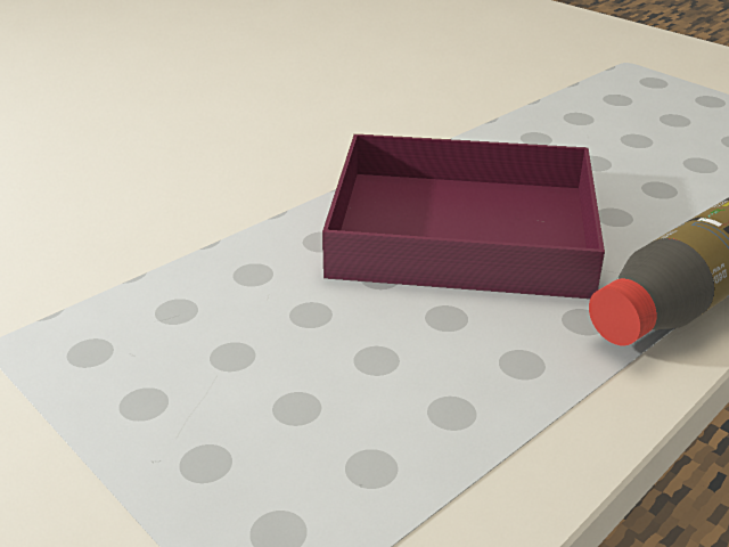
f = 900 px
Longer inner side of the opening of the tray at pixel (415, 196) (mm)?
approx. 144 mm
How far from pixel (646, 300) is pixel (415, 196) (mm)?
approx. 187 mm
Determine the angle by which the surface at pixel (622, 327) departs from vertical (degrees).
approx. 0 deg
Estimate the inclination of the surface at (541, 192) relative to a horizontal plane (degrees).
approx. 1 deg
